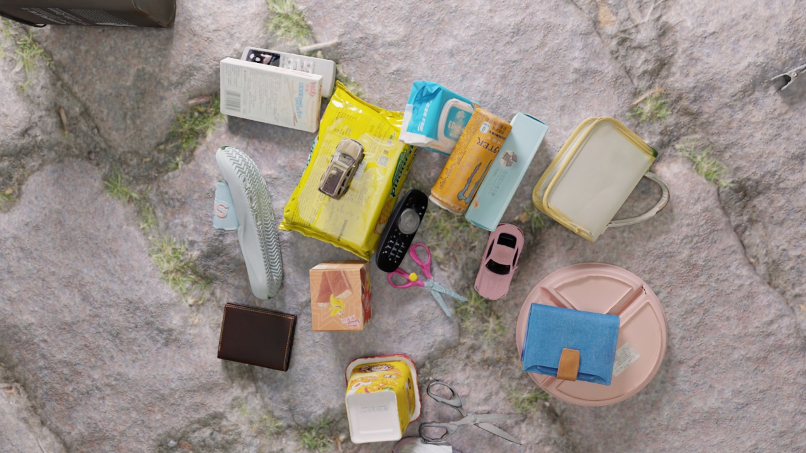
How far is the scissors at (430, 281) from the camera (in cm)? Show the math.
Edges: (410, 246), (466, 301)
Physical size across the line of sight ≈ 12.3 cm
Apparent size = √((466 - 410)² + (301 - 246)²) = 78 px
Focal length ≈ 580 px
Distance = focal length × physical size / apparent size = 580 × 12.3 / 78 = 91.5 cm
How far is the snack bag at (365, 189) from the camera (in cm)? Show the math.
Edges: (381, 107), (324, 242)
Physical size across the line of sight ≈ 22.3 cm
Apparent size = √((381 - 324)² + (242 - 107)²) = 147 px
Distance = focal length × physical size / apparent size = 580 × 22.3 / 147 = 88.0 cm
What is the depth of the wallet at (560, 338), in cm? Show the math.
Edges: (524, 337), (615, 351)
Physical size across the line of sight ≈ 13.8 cm
Apparent size = √((615 - 524)² + (351 - 337)²) = 92 px
Distance = focal length × physical size / apparent size = 580 × 13.8 / 92 = 87.0 cm
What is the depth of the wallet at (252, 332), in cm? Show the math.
Edges: (221, 330), (292, 343)
Physical size across the line of sight ≈ 12.0 cm
Apparent size = √((292 - 221)² + (343 - 330)²) = 72 px
Distance = focal length × physical size / apparent size = 580 × 12.0 / 72 = 96.7 cm
